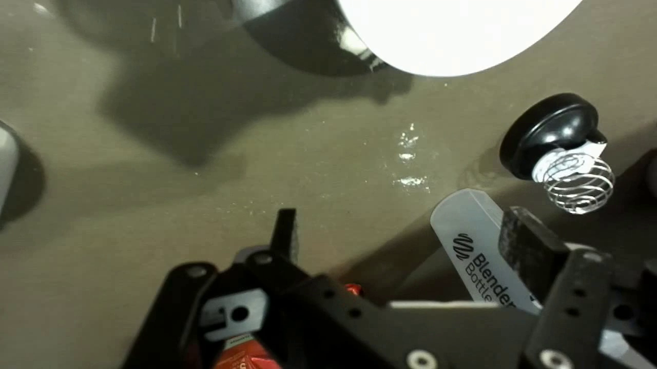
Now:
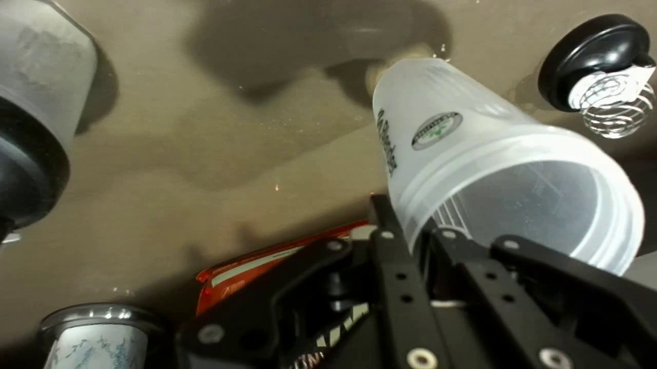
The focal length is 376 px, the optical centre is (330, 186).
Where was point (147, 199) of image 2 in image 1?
[81, 295]
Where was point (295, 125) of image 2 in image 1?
[258, 207]
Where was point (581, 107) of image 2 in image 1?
[544, 181]
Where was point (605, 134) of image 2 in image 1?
[572, 210]
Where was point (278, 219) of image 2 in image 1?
hidden
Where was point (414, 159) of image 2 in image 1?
hidden
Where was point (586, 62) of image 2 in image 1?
[545, 138]
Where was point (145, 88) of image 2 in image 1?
[81, 181]
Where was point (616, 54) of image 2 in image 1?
[571, 129]
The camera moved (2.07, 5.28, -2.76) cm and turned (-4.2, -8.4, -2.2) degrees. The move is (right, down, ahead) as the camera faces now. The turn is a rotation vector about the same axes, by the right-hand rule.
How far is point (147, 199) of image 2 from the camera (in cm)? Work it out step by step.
Match in image 1: (81, 295)
Lens distortion: small
Without the rotation = (81, 295) rotated by (4.2, 8.4, 2.2) degrees = (154, 251)
Parallax in y = 251 - 199 = 52 px
Pixels from centre = 251 - 186 = 65 px
Depth = (focal length * move down - pixels from centre * move ahead) / parallax = (376 * 5.28 - 65 * (-2.76)) / 52 = (1985.28 - (-179.4)) / 52 = 2164.68 / 52 = 41.6 cm
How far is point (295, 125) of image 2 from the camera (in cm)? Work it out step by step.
Match in image 1: (258, 207)
Lens distortion: small
Without the rotation = (258, 207) rotated by (4.2, 8.4, 2.2) degrees = (314, 178)
Parallax in y = 178 - 125 = 53 px
Pixels from centre = 178 - 186 = -8 px
Depth = (focal length * move down - pixels from centre * move ahead) / parallax = (376 * 5.28 - (-8) * (-2.76)) / 53 = (1985.28 - 22.08) / 53 = 1963.2 / 53 = 37.0 cm
